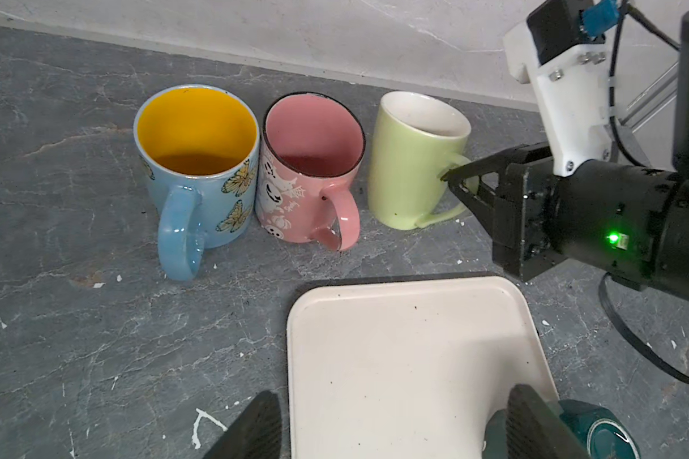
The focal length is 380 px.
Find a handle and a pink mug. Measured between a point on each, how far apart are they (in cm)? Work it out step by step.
Handle: pixel (179, 222), depth ≈ 26.2 cm
Pink mug: pixel (315, 137), depth ≈ 37.0 cm
Offset across the image ≈ 10.0 cm
Depth offset = 37.0 - 26.2 = 10.8 cm
Straight-line distance = sqrt(offset across the image^2 + depth offset^2) = sqrt(10.0^2 + 10.8^2) = 14.7 cm
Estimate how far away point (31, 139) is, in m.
0.351
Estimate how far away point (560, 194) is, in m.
0.216
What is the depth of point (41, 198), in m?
0.330
